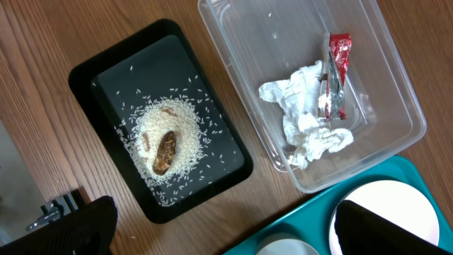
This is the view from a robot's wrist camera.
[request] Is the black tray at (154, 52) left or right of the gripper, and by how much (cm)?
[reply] Left 11.7 centimeters
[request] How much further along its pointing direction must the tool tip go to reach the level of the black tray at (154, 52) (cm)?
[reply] 31.3 centimeters
